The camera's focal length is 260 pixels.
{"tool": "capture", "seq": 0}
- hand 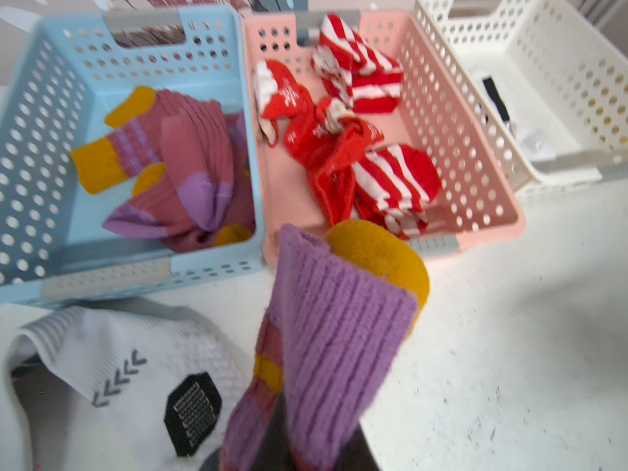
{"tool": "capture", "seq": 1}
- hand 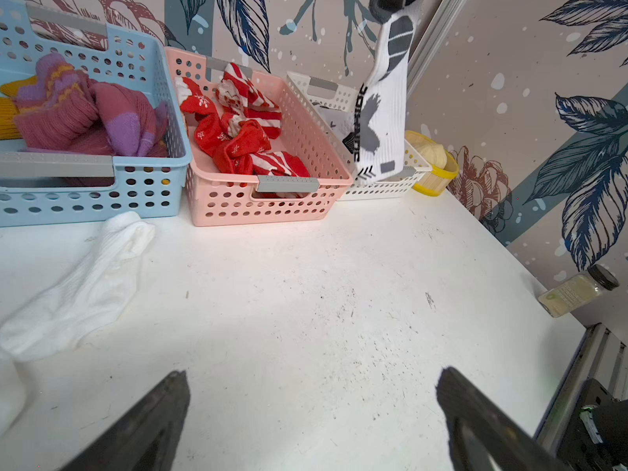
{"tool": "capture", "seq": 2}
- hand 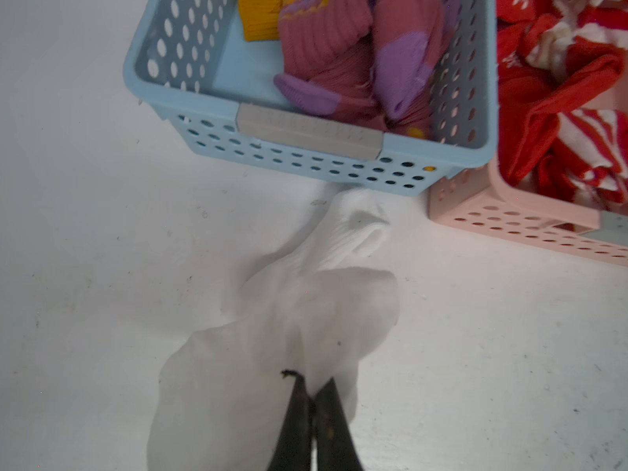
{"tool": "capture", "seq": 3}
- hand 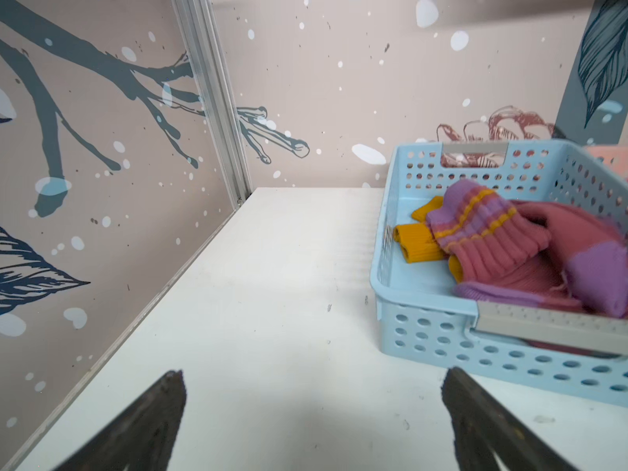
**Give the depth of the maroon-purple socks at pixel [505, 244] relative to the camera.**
22.8 cm

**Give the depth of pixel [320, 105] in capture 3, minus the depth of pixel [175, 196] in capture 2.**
25.8 cm

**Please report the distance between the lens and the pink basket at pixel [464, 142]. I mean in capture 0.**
26.5 cm

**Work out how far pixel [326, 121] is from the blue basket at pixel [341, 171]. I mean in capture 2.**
6.0 cm

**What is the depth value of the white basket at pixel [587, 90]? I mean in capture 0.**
34.8 cm

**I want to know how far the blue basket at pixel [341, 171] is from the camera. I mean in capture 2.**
19.9 cm

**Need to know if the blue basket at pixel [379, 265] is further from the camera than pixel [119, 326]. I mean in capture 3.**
no

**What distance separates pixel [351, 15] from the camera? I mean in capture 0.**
31.5 cm

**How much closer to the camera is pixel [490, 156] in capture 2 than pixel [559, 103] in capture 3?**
24.9 cm

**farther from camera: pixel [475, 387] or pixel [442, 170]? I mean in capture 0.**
pixel [442, 170]

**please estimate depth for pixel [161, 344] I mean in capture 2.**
18.6 cm

